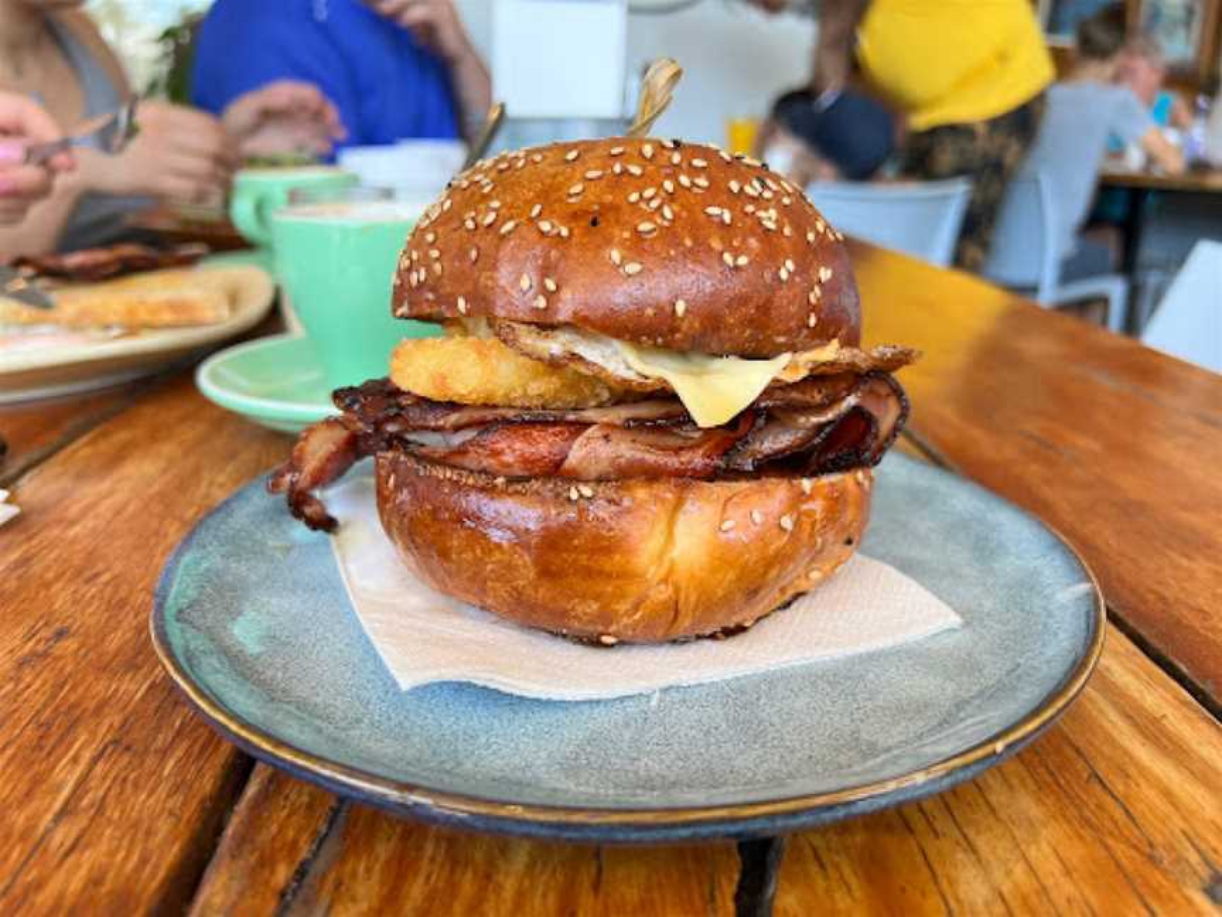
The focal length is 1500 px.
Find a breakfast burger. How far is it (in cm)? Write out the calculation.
Position in the image: (620, 392)
Edges: (275, 477), (914, 353)
Size in the image = √((914 - 275)² + (477 - 353)²) = 651 px
Real size ≈ 15.5 cm
Distance = focal length × real size / size in the image = 1500 × 15.5 / 651 = 35.7 cm
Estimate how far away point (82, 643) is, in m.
0.350
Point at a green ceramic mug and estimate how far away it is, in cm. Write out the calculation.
Position in the image: (345, 276)
Edges: (331, 190), (364, 381)
Size in the image = √((364 - 331)² + (381 - 190)²) = 194 px
Real size ≈ 6.5 cm
Distance = focal length × real size / size in the image = 1500 × 6.5 / 194 = 50.3 cm
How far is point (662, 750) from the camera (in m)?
0.306
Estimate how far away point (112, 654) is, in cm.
34.6
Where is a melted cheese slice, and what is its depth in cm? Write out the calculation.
Position in the image: (706, 379)
Edges: (624, 360), (767, 387)
Size in the image = √((767 - 624)² + (387 - 360)²) = 146 px
Real size ≈ 3.4 cm
Distance = focal length × real size / size in the image = 1500 × 3.4 / 146 = 34.9 cm
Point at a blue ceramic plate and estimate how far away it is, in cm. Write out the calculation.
Position in the image: (641, 746)
Edges: (188, 696), (1086, 675)
Size in the image = √((1086 - 188)² + (696 - 675)²) = 898 px
Real size ≈ 18.9 cm
Distance = focal length × real size / size in the image = 1500 × 18.9 / 898 = 31.6 cm
